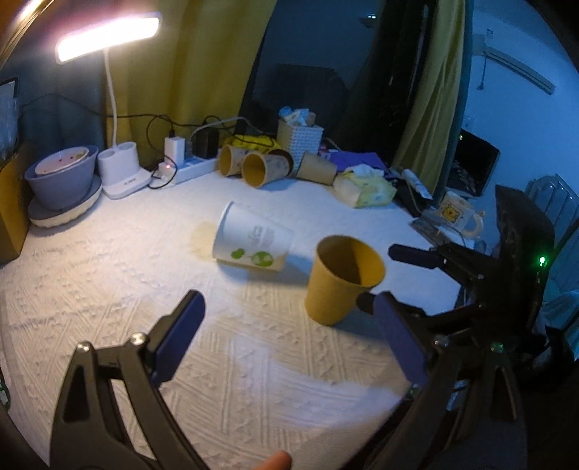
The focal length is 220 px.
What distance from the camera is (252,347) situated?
0.606 ft

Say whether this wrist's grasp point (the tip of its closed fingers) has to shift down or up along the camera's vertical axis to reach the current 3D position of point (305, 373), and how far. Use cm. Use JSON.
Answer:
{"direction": "down", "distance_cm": 9.2}

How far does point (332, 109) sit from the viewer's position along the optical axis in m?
0.95

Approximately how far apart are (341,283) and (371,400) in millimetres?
124

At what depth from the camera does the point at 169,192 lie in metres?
0.36

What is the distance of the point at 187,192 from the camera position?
37.9 centimetres

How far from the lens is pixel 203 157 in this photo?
0.45m

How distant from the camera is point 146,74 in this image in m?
0.28

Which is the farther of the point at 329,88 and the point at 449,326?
the point at 329,88

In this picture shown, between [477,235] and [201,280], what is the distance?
0.63m

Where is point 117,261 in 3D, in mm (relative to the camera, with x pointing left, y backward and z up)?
(211, -214, -34)

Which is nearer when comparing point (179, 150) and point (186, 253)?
point (186, 253)

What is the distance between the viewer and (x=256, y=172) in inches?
17.59

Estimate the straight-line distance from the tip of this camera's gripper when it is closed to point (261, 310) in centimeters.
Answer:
10.5

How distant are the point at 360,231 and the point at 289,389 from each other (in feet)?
0.97

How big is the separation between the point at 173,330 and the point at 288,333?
150mm

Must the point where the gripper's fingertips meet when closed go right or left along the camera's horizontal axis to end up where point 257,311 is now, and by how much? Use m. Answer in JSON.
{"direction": "left", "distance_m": 0.032}

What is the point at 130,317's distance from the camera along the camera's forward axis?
0.547 ft

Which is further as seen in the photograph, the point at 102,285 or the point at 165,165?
the point at 165,165

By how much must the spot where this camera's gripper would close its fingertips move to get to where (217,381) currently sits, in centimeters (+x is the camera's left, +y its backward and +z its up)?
(5.9, -1.8, -8.9)

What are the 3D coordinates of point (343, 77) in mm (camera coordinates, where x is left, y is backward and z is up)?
(-274, -874, 773)

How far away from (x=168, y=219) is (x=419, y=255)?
33.5 centimetres

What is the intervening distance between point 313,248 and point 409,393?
0.770 feet

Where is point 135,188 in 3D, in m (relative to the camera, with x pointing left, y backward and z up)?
(0.285, -0.336, 0.085)

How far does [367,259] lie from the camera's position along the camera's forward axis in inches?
8.59

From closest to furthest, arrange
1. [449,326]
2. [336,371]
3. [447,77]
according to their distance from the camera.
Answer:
[449,326] → [336,371] → [447,77]

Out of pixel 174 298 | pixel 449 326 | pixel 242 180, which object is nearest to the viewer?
pixel 449 326
